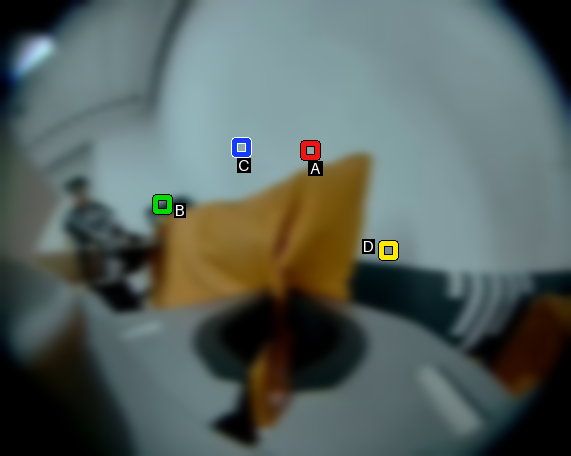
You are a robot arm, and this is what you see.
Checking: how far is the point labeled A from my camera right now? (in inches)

About 12.3 inches

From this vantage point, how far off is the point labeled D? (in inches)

About 11.8 inches

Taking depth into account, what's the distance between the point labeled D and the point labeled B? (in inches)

About 56.3 inches

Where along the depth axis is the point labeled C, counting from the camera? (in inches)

About 17.7 inches

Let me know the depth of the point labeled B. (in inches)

About 34.1 inches

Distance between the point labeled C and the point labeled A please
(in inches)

About 11.1 inches

